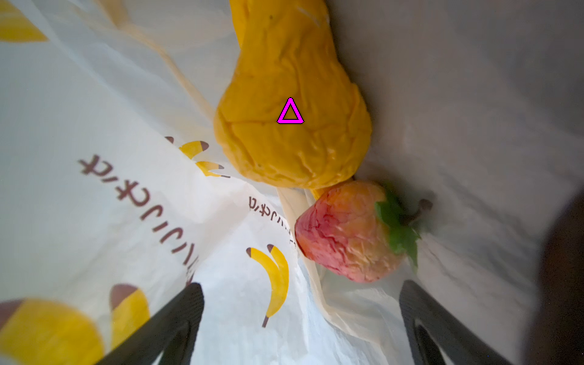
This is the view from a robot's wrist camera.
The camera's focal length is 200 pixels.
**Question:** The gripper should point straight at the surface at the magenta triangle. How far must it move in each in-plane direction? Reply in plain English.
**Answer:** 2 mm to the left and 75 mm up, then it's aligned.

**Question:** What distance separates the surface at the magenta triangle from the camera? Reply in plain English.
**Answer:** It's 70 mm away.

